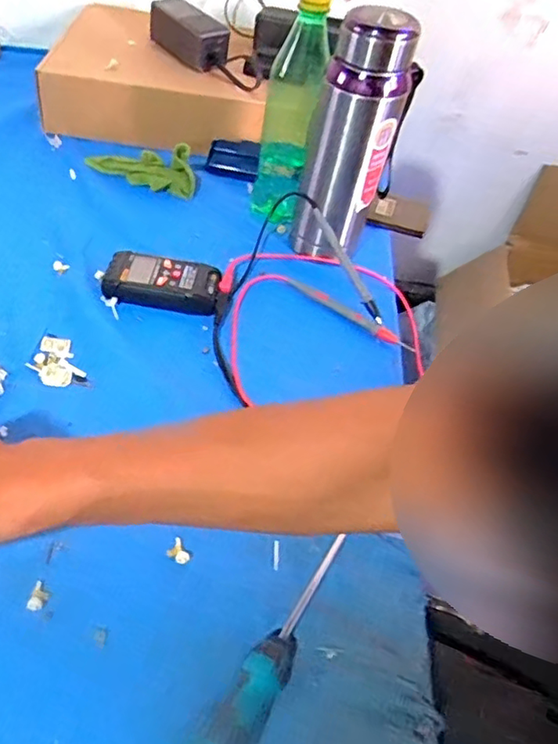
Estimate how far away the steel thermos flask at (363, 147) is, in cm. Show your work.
Opposite edges: (395, 8), (315, 257)
Real size ≈ 25.9 cm
Apparent size = √((395 - 315)² + (257 - 8)²) = 262 px
Focal length ≈ 580 px
Depth = focal length × real size / apparent size = 580 × 25.9 / 262 = 57.3 cm
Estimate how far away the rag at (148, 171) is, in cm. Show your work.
Opposite edges: (87, 166), (190, 152)
Real size ≈ 12.9 cm
Apparent size = √((190 - 87)² + (166 - 152)²) = 104 px
Depth = focal length × real size / apparent size = 580 × 12.9 / 104 = 71.9 cm
